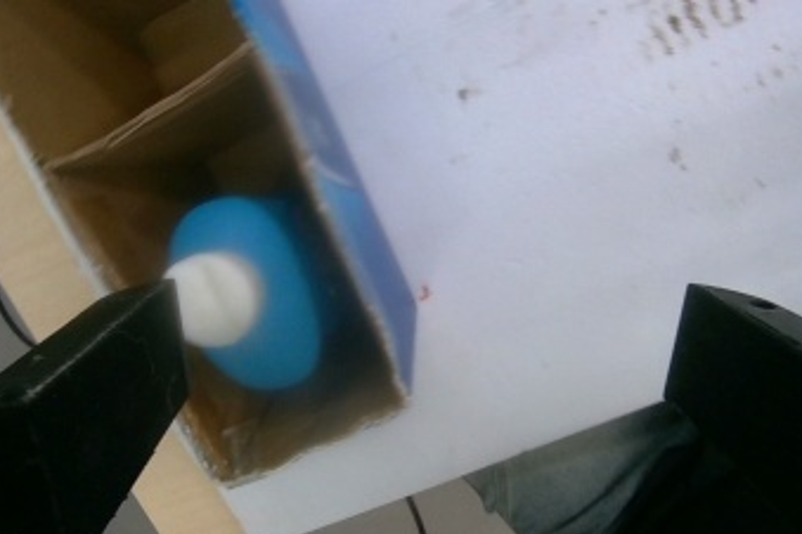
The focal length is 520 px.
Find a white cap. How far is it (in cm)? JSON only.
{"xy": [218, 284], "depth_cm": 17.0}
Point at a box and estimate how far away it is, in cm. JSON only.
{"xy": [166, 114], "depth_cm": 21.5}
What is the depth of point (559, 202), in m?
0.34
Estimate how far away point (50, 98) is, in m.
0.22
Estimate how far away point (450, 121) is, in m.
0.34
